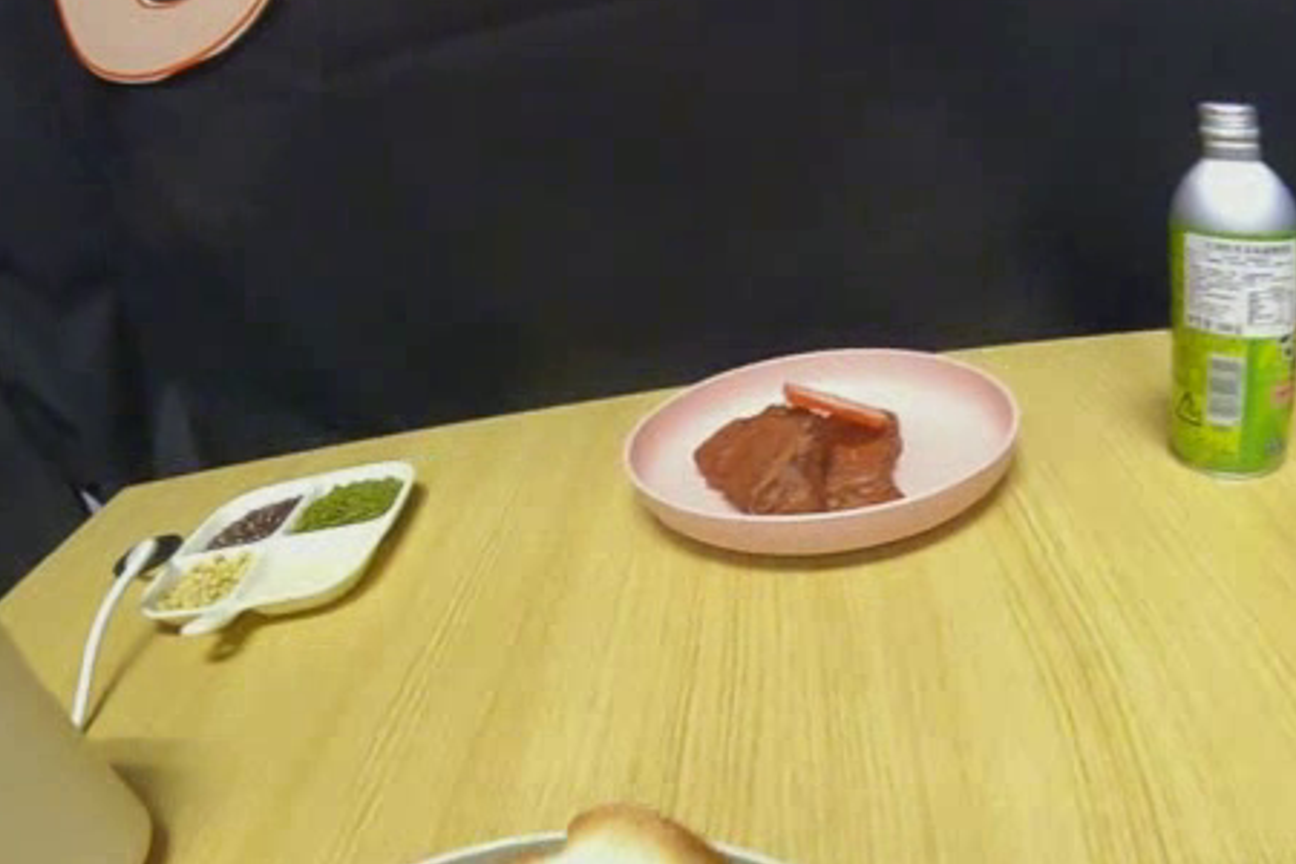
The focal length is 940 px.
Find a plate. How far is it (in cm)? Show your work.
Pixel: (948, 396)
Edges: (631, 476), (1016, 428)
Apparent size = sqrt((1016 - 631)^2 + (476 - 428)^2) = 388 px
True size ≈ 21.1 cm
Depth = focal length * true size / apparent size = 940 * 21.1 / 388 = 51.1 cm
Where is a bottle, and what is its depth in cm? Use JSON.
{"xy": [1228, 208], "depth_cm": 34.3}
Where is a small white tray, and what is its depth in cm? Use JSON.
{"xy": [306, 563], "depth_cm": 49.4}
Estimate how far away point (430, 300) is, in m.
0.768
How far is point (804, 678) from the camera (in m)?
0.357
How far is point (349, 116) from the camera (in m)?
0.665
